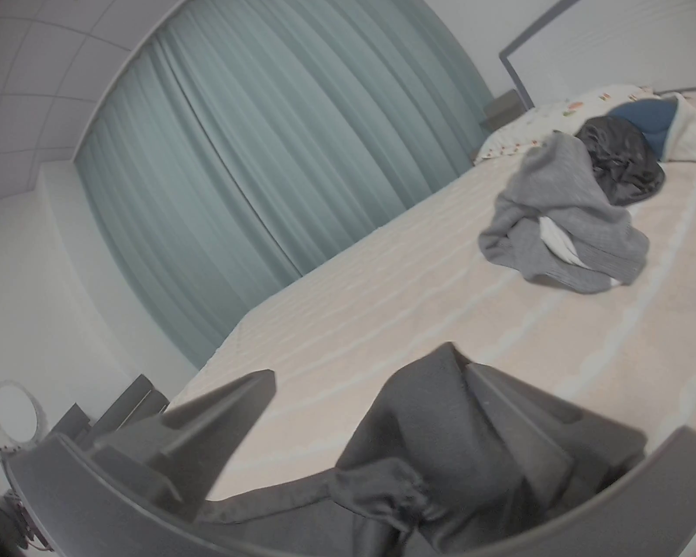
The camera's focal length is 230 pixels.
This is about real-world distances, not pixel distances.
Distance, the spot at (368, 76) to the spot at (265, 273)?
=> distance from the spot at (368, 76) to the spot at (265, 273) is roughly 141.7 centimeters
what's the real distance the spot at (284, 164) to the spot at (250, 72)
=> In the real scene, the spot at (284, 164) and the spot at (250, 72) are separated by 68.3 centimeters, point to point.
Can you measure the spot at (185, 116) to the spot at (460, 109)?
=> As the crow flies, the spot at (185, 116) to the spot at (460, 109) is 187.9 centimeters.
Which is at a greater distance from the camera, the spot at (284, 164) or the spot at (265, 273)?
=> Between the spot at (265, 273) and the spot at (284, 164), the one that lies farther from the camera is the spot at (265, 273).
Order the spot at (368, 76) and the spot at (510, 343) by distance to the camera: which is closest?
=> Weighing the spot at (368, 76) against the spot at (510, 343) for camera distance, the nearer is the spot at (510, 343).
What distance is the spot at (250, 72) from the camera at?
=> The spot at (250, 72) is at a depth of 103.1 centimeters.
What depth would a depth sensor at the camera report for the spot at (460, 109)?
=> The camera's distance to the spot at (460, 109) comes out to 108.4 centimeters.
